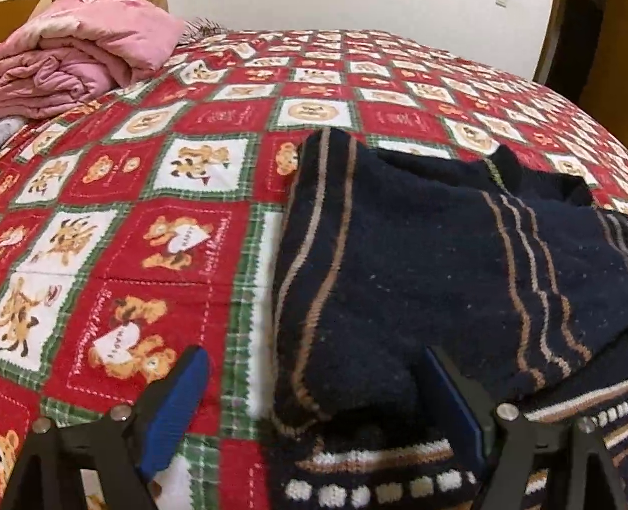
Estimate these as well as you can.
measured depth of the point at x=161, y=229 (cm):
18.0
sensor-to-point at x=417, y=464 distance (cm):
9.1
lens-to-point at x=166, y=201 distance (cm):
19.9
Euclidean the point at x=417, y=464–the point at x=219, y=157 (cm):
24.4
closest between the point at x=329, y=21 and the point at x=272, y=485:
point at x=272, y=485
